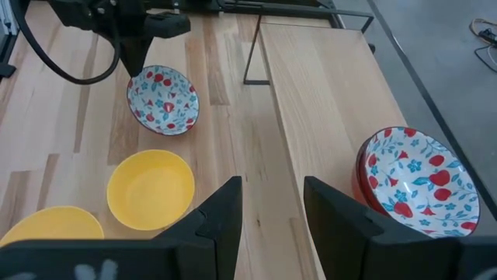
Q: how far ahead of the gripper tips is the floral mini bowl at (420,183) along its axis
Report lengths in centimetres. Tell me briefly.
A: Roughly 15.2 cm.
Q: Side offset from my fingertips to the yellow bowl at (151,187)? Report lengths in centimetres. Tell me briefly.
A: From here, 16.5 cm to the left.
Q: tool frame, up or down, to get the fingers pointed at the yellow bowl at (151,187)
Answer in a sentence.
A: In the tool frame, pointing straight at the yellow bowl at (151,187) requires the gripper to move down.
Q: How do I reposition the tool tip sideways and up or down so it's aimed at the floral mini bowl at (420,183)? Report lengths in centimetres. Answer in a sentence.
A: The move is 18.4 cm to the right and 8.9 cm down.
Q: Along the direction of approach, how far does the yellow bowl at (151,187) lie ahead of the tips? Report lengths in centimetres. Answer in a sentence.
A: I'd say 25.3 cm.
